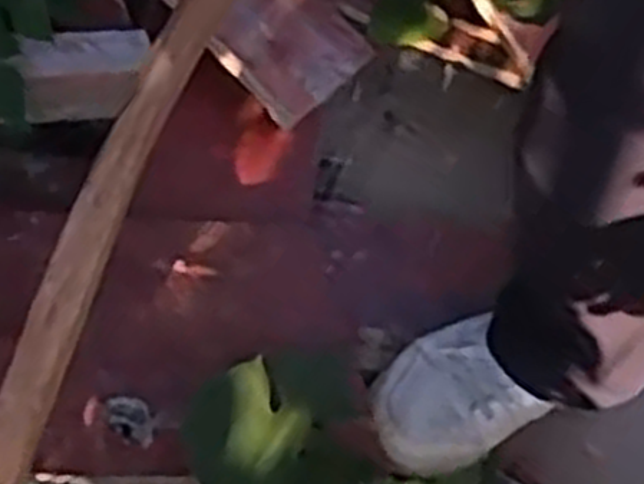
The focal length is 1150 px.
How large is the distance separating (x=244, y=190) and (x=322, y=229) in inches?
4.58

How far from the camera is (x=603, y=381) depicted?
36.03 inches

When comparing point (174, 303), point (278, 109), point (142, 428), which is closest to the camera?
point (142, 428)

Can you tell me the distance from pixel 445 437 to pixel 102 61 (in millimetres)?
447

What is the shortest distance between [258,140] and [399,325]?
0.228 m

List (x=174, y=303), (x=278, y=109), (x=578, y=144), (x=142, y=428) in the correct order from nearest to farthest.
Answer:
(x=578, y=144) < (x=142, y=428) < (x=174, y=303) < (x=278, y=109)

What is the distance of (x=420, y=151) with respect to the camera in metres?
1.256

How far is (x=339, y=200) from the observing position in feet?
3.943

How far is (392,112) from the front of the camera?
1299 mm

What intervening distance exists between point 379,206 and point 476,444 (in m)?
0.294

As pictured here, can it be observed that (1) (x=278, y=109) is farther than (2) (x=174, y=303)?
Yes

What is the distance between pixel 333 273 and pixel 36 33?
36.6 cm

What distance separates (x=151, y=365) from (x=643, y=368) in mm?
368

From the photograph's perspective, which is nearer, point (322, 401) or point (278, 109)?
point (322, 401)

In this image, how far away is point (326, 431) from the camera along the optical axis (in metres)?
0.871

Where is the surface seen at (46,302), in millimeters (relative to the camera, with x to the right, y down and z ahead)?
(-116, 26, 474)

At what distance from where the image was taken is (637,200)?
715 millimetres

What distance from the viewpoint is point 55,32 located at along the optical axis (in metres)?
0.999

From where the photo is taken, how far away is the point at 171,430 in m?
0.849

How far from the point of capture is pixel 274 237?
3.419 ft

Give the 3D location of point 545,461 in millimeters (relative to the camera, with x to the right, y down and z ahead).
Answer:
(192, 191, 1035)

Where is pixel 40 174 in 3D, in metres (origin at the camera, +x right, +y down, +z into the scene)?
(-0.273, -0.065, 1.092)

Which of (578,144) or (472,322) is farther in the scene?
(472,322)
